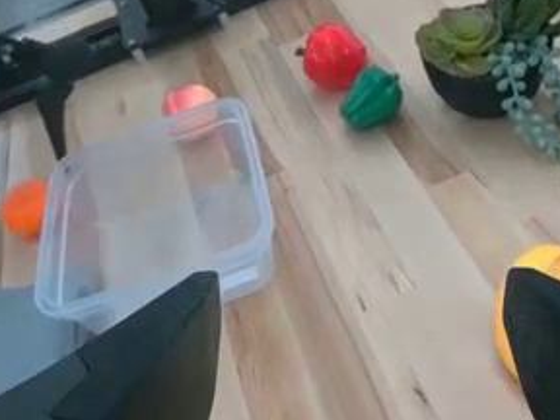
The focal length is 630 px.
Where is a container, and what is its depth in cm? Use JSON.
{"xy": [156, 197], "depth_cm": 56.0}
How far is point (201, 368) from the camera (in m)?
0.092
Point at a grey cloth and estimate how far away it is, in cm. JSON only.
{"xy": [10, 343], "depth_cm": 46.4}
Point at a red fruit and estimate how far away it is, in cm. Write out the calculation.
Location: (333, 57)
Endpoints: (314, 83), (350, 32)
Size in the image = √((350 − 314)² + (83 − 32)²) = 62 px
True size ≈ 5.6 cm
Depth = focal length × true size ÷ size in the image = 630 × 5.6 ÷ 62 = 56.9 cm
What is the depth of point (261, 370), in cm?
41.4
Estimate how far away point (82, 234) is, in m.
0.509
